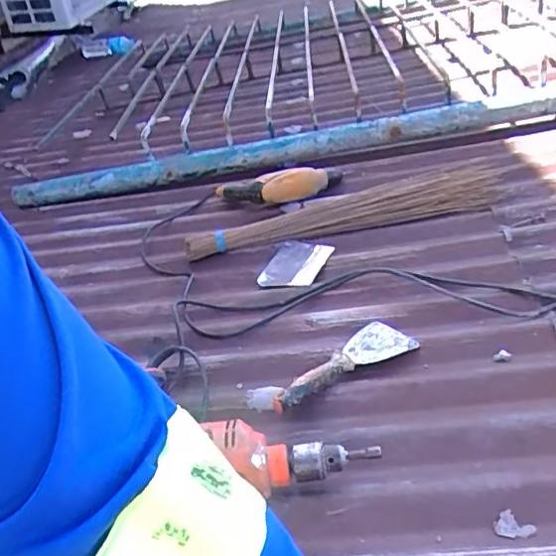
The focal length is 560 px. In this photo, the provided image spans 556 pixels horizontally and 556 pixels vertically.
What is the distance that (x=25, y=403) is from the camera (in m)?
0.169

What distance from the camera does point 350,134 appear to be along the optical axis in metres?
1.294

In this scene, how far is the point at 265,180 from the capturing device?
115.7 cm

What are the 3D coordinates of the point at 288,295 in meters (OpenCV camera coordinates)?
(0.017, 0.028, 0.908)

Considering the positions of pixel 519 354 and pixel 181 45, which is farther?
pixel 181 45

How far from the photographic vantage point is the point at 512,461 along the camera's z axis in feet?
1.949

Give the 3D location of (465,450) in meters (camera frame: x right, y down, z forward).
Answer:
(0.206, 0.190, 0.613)

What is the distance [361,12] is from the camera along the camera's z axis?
2.201 meters

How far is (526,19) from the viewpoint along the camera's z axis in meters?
2.096

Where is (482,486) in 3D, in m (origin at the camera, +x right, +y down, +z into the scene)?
(0.210, 0.214, 0.573)

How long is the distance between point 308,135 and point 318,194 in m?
0.237

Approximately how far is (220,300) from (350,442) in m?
0.376

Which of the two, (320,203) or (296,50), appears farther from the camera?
(296,50)

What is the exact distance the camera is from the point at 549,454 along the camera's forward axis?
1.933ft

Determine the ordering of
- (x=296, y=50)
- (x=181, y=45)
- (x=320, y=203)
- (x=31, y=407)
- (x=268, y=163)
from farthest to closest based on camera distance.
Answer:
(x=181, y=45), (x=296, y=50), (x=268, y=163), (x=320, y=203), (x=31, y=407)

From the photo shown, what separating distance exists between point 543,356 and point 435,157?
0.637m

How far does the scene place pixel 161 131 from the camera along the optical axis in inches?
65.91

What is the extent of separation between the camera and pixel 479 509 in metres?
0.555

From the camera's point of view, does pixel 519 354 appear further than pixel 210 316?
No

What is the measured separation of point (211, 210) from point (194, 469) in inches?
43.53

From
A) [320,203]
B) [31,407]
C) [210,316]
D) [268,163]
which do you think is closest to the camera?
[31,407]

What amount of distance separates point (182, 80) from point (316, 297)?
1.327 metres

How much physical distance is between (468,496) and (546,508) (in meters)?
0.072
